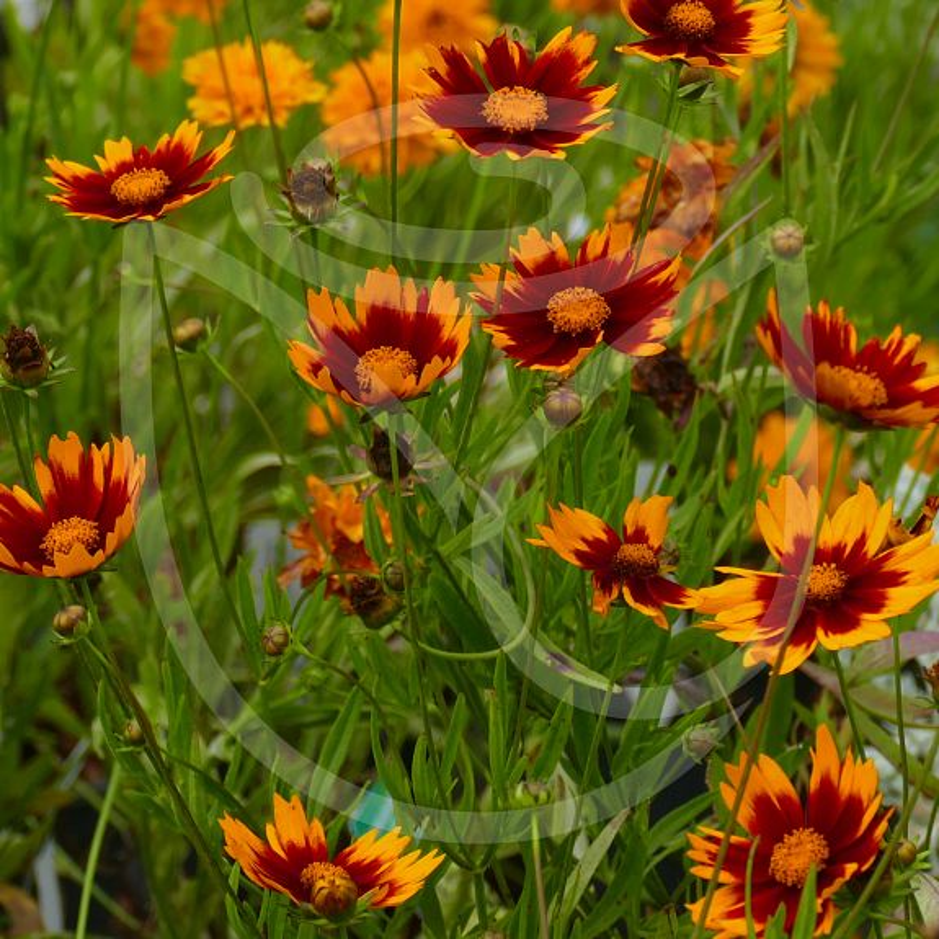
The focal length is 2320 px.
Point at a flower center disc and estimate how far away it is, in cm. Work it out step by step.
Position in the image: (854, 386)
Opposite edges: (818, 369), (887, 400)
Size in the image = √((887 - 818)² + (400 - 369)²) = 76 px
True size ≈ 1.5 cm
Depth = focal length × true size / size in the image = 2320 × 1.5 / 76 = 45.8 cm
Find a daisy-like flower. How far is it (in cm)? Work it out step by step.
Position in the image: (324, 872)
Opposite edges: (226, 843), (423, 882)
Size in the image = √((423 - 226)² + (882 - 843)²) = 201 px
True size ≈ 4.1 cm
Depth = focal length × true size / size in the image = 2320 × 4.1 / 201 = 47.3 cm
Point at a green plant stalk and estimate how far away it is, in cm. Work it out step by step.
Position in the image: (190, 433)
Opposite edges: (147, 227), (232, 619)
Size in the image = √((232 - 147)² + (619 - 227)²) = 401 px
True size ≈ 9.3 cm
Depth = focal length × true size / size in the image = 2320 × 9.3 / 401 = 53.8 cm
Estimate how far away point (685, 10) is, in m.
0.510
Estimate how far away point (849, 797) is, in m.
0.480
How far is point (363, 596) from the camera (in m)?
0.540
